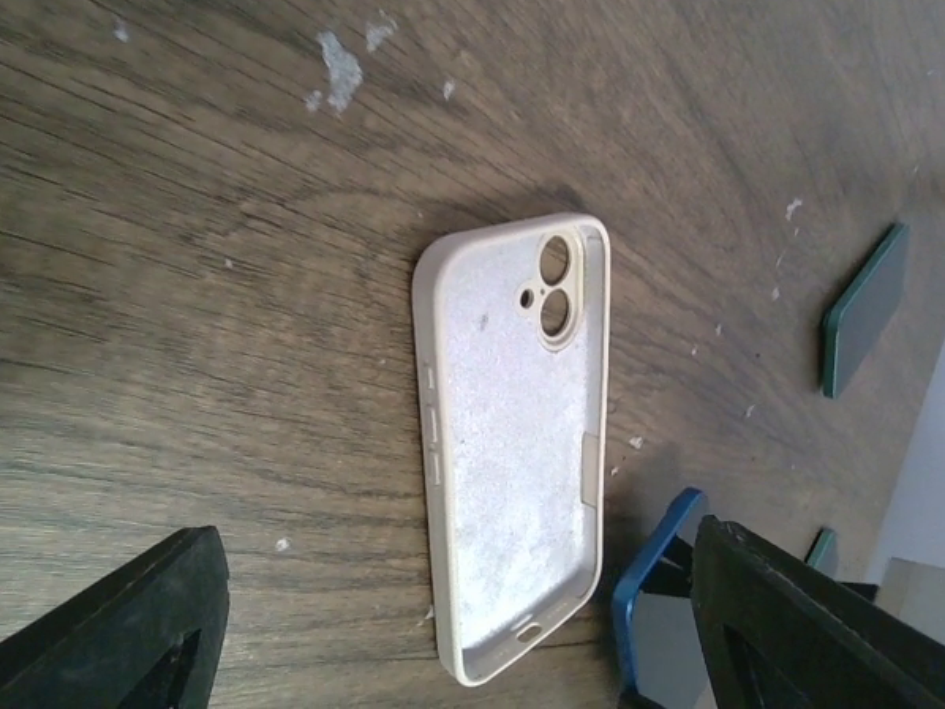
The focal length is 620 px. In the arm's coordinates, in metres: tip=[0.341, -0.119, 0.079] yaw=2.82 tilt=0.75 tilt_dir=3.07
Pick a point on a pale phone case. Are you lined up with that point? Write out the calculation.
Pale phone case: at (514, 392)
Going straight down, the gripper lands at: (258, 426)
Offset right in the picture ≈ 0.086 m
Offset up in the picture ≈ -0.014 m (measured in the arm's xy plane; from this camera angle, the point appears above the landing spot)
Picture right, in the arm's axes = (cos(yaw), sin(yaw)) = (cos(2.82), sin(2.82)) = (-0.949, 0.316)
Picture up, in the arm's axes = (-sin(yaw), cos(yaw)) = (-0.316, -0.949)
Move = offset right · picture right + offset up · picture up = 0.086 · (-0.949, 0.316) + (-0.014) · (-0.316, -0.949) = (-0.077, 0.040) m
Target = tip + move = (0.341, -0.119) + (-0.077, 0.040) = (0.264, -0.079) m
Distance to move = √((-0.077)² + 0.040²) = 0.087 m
Lined up (within 0.02 m)? 0.087 ≥ 0.02, so no
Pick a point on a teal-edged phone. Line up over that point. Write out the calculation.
Teal-edged phone: at (854, 322)
Going straight down, the gripper lands at: (258, 426)
Offset right in the picture ≈ 0.409 m
Offset up in the picture ≈ -0.044 m (measured in the arm's xy plane; from this camera angle, the point appears above the landing spot)
Picture right, in the arm's axes = (cos(yaw), sin(yaw)) = (cos(2.82), sin(2.82)) = (-0.949, 0.316)
Picture up, in the arm's axes = (-sin(yaw), cos(yaw)) = (-0.316, -0.949)
Move = offset right · picture right + offset up · picture up = 0.409 · (-0.949, 0.316) + (-0.044) · (-0.316, -0.949) = (-0.374, 0.171) m
Target = tip + move = (0.341, -0.119) + (-0.374, 0.171) = (-0.033, 0.052) m
Distance to move = √((-0.374)² + 0.171²) = 0.411 m
Lined up before moving (within 0.02 m)? 0.411 ≥ 0.02, so no
